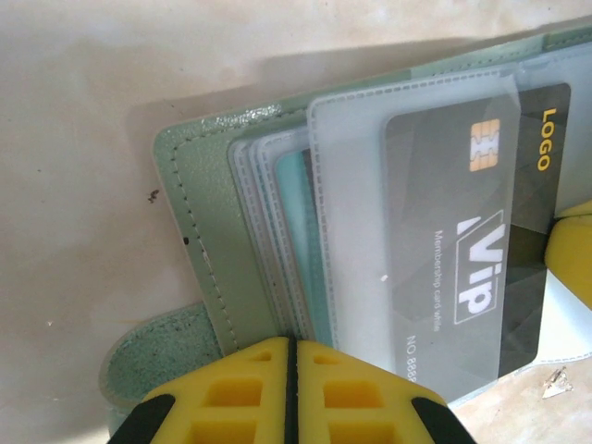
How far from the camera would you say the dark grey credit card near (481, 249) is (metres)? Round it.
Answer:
~0.10 metres
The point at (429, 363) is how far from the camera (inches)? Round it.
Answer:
~4 inches
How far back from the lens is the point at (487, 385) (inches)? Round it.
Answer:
~5 inches
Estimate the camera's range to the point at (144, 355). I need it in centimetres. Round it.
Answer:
~8 centimetres
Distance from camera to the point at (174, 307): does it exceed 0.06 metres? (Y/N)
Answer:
Y
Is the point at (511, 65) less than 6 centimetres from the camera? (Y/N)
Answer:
N
